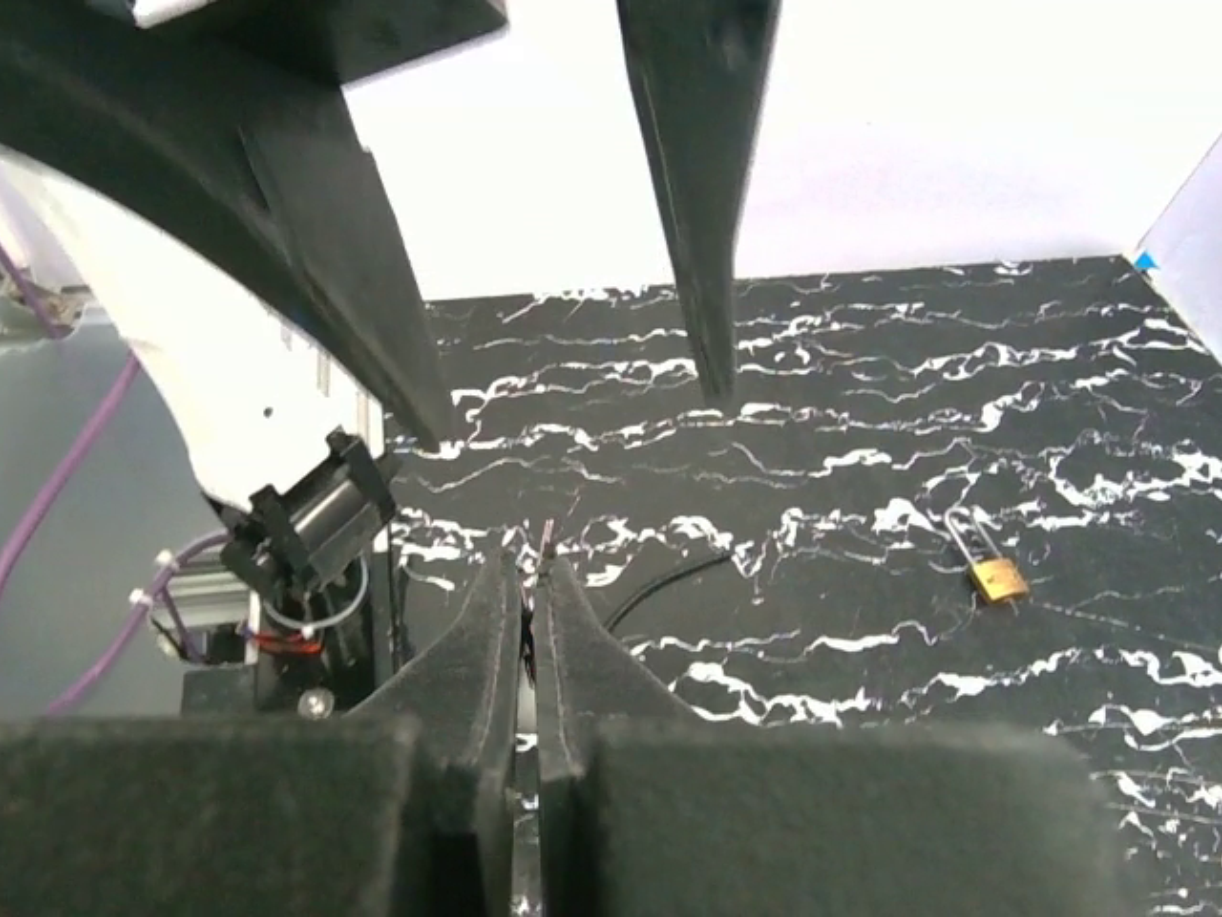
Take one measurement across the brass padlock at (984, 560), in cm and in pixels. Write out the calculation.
Real size ≈ 7.6 cm
Opposite edges: (951, 511), (1012, 603)
Size in the image = √((1012 - 951)² + (603 - 511)²) = 110 px
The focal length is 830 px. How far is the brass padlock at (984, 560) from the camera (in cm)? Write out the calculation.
Distance from the camera = focal length · real size / size in the image = 830 · 7.6 / 110 = 57.3 cm
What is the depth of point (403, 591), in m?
0.533
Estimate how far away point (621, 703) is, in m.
0.083
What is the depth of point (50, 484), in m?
0.544
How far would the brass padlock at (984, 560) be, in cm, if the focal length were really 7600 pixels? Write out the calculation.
Distance from the camera = focal length · real size / size in the image = 7600 · 7.6 / 110 = 525.1 cm
